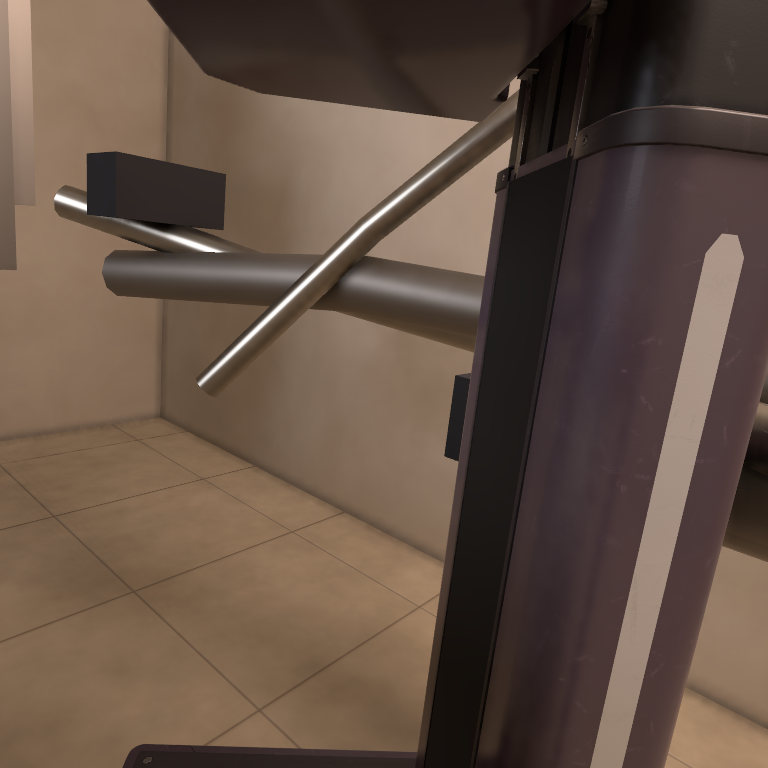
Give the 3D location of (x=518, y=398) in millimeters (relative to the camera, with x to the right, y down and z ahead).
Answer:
(86, 9, 362)

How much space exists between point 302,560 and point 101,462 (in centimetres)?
95.2

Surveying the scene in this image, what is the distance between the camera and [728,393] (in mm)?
271

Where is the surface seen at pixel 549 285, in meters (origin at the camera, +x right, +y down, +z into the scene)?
(0.095, -0.056, 0.326)

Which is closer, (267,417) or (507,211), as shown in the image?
(507,211)

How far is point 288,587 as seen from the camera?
1.42 m

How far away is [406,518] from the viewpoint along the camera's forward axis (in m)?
1.69

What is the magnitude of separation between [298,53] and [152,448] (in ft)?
6.74

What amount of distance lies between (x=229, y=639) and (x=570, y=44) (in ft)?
4.03

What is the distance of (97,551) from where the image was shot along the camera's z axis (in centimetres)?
148.3

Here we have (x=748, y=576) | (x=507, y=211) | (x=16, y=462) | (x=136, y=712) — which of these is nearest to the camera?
(x=507, y=211)

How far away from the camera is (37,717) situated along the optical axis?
971 millimetres

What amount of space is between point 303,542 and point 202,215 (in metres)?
0.98

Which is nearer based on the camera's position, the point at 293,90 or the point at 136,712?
the point at 293,90

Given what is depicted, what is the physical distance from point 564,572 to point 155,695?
3.351 ft

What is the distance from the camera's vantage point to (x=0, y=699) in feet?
3.28

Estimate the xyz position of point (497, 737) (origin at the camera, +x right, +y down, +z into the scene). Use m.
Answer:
(0.069, 0.215, 0.347)

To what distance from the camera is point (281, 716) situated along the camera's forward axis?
3.373ft

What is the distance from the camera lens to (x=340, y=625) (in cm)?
129.6

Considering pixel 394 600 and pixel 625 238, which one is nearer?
pixel 625 238

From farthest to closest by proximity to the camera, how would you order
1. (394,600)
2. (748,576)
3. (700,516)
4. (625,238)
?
(394,600) > (748,576) > (700,516) > (625,238)

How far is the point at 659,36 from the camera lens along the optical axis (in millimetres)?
252

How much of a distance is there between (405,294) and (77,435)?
1961 mm
